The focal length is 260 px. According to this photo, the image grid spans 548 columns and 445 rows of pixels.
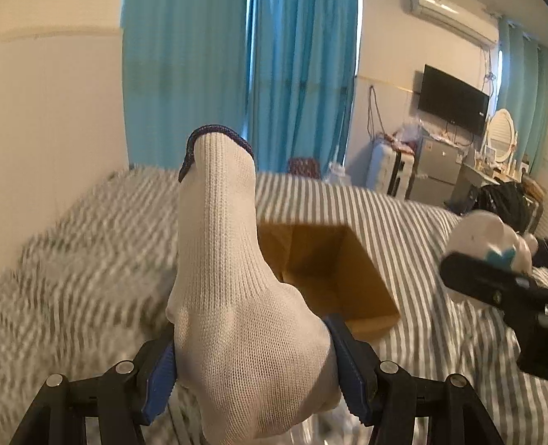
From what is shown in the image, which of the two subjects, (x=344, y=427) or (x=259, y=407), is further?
(x=344, y=427)

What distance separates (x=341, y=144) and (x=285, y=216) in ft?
6.184

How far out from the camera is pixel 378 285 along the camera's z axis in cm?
29.1

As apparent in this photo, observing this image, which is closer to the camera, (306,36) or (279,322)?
(279,322)

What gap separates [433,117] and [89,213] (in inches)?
96.80

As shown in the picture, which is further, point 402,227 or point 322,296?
point 402,227

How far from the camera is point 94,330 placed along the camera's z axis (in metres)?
0.255

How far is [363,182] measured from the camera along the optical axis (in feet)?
7.417

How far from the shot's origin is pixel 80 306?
275mm

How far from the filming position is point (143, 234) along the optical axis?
0.466 m

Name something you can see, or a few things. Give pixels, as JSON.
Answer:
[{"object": "dark blue cuff", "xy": [218, 129]}]

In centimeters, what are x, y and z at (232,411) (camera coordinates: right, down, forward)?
(-1.3, 6.2, 6.7)

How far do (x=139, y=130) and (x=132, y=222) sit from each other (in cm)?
56.0

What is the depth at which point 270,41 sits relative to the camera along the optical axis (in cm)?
185.1

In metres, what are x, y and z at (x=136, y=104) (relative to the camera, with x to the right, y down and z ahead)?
(-0.506, -0.467, 0.798)

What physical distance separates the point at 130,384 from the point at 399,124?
2.395 metres

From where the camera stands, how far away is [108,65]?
52.7 cm

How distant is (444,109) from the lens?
172.3 centimetres
